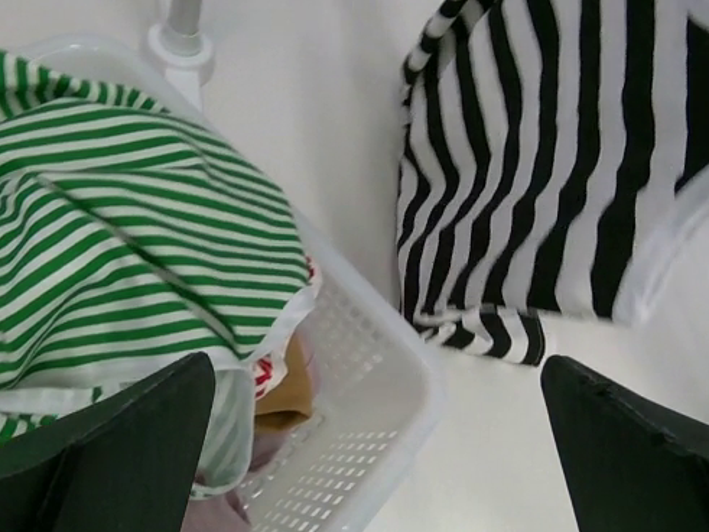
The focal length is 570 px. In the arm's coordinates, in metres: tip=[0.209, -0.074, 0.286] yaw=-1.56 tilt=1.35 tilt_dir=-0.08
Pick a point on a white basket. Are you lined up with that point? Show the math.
White basket: at (327, 482)
Where the gripper would land, going straight down: (243, 488)
Gap right in the picture ~ 0.044 m
Gap up in the picture ~ 0.001 m
Picture right, in the arm's axes = (cos(yaw), sin(yaw)) = (cos(-1.56), sin(-1.56)) = (0.011, -1.000)
Picture up, in the arm's axes = (-sin(yaw), cos(yaw)) = (1.000, 0.011)
Move = gap right * picture right + gap up * picture up = 0.044 * (0.011, -1.000) + 0.001 * (1.000, 0.011) = (0.001, -0.044) m
Goal = tip + move = (0.209, -0.074) + (0.001, -0.044) = (0.210, -0.118) m
Distance to move = sqrt(0.001**2 + (-0.044)**2) = 0.044 m
Lined up (within 0.02 m)? 0.044 >= 0.02, so no
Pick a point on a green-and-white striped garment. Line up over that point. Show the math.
Green-and-white striped garment: at (106, 243)
Where the gripper would land, going straight down: (243, 488)
Gap right in the picture ~ -0.092 m
Gap up in the picture ~ 0.082 m
Picture right, in the arm's axes = (cos(yaw), sin(yaw)) = (cos(-1.56), sin(-1.56)) = (0.011, -1.000)
Picture up, in the arm's axes = (-sin(yaw), cos(yaw)) = (1.000, 0.011)
Move = gap right * picture right + gap up * picture up = -0.092 * (0.011, -1.000) + 0.082 * (1.000, 0.011) = (0.081, 0.093) m
Goal = tip + move = (0.209, -0.074) + (0.081, 0.093) = (0.290, 0.019) m
Distance to move = sqrt(0.081**2 + 0.093**2) = 0.123 m
Lined up already (within 0.02 m)? 0.123 >= 0.02, so no
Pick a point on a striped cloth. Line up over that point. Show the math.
Striped cloth: at (597, 94)
Where the gripper would land, going straight down: (243, 488)
Gap right in the picture ~ 0.141 m
Gap up in the picture ~ 0.191 m
Picture right, in the arm's axes = (cos(yaw), sin(yaw)) = (cos(-1.56), sin(-1.56)) = (0.011, -1.000)
Picture up, in the arm's axes = (-sin(yaw), cos(yaw)) = (1.000, 0.011)
Move = gap right * picture right + gap up * picture up = 0.141 * (0.011, -1.000) + 0.191 * (1.000, 0.011) = (0.193, -0.139) m
Goal = tip + move = (0.209, -0.074) + (0.193, -0.139) = (0.402, -0.213) m
Distance to move = sqrt(0.193**2 + (-0.139)**2) = 0.238 m
Lined up already (within 0.02 m)? 0.238 >= 0.02, so no
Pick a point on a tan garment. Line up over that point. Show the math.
Tan garment: at (286, 408)
Where the gripper would land, going straight down: (243, 488)
Gap right in the picture ~ 0.014 m
Gap up in the picture ~ 0.043 m
Picture right, in the arm's axes = (cos(yaw), sin(yaw)) = (cos(-1.56), sin(-1.56)) = (0.011, -1.000)
Picture up, in the arm's axes = (-sin(yaw), cos(yaw)) = (1.000, 0.011)
Move = gap right * picture right + gap up * picture up = 0.014 * (0.011, -1.000) + 0.043 * (1.000, 0.011) = (0.043, -0.014) m
Goal = tip + move = (0.209, -0.074) + (0.043, -0.014) = (0.252, -0.088) m
Distance to move = sqrt(0.043**2 + (-0.014)**2) = 0.045 m
Lined up already (within 0.02 m)? 0.045 >= 0.02, so no
